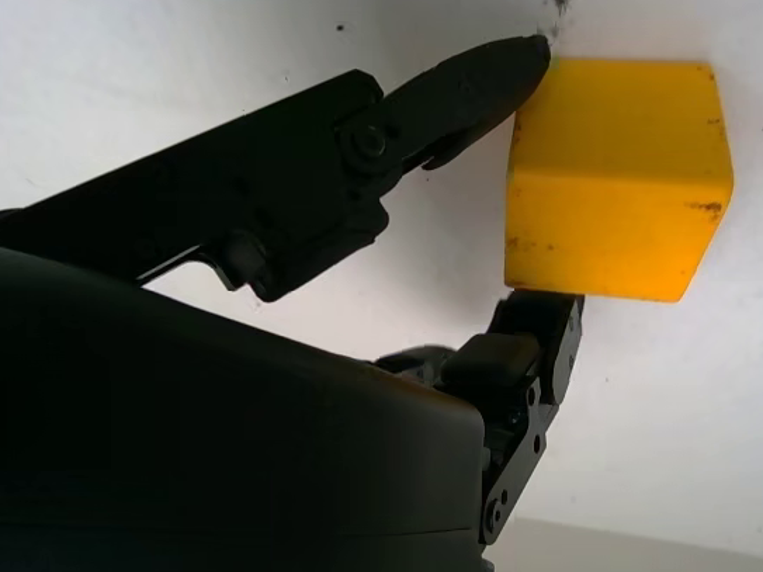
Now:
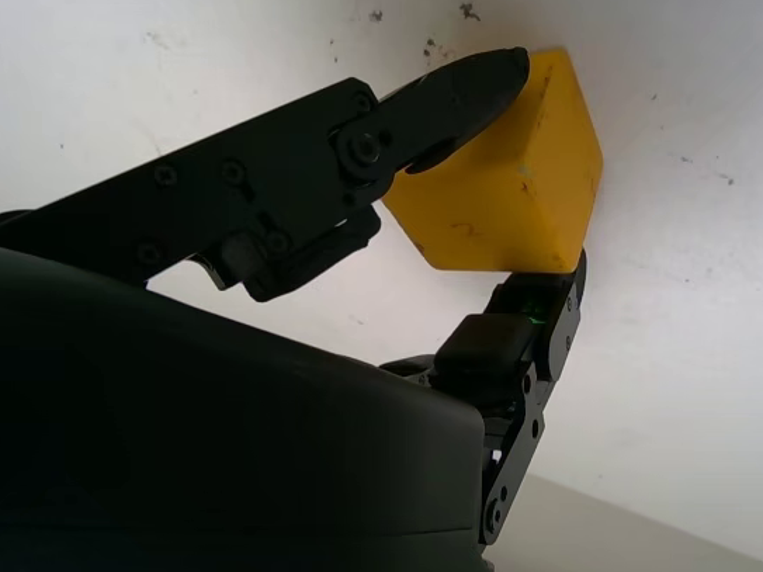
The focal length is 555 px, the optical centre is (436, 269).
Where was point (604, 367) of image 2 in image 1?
[746, 408]
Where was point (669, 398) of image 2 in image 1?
out of view
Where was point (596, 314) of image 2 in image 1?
[729, 354]
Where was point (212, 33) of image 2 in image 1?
hidden
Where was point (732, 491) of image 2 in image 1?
out of view
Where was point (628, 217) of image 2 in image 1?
[752, 248]
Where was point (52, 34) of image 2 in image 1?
hidden
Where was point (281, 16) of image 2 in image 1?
hidden
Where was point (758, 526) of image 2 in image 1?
out of view
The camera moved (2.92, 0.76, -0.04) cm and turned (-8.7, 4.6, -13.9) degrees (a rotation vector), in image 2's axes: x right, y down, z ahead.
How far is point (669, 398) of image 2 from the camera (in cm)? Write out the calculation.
In image 1: out of view, so can't triangulate
Depth ~ 33.3 cm
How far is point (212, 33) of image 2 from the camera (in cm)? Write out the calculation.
In image 1: hidden, so can't triangulate
Depth ~ 19.8 cm
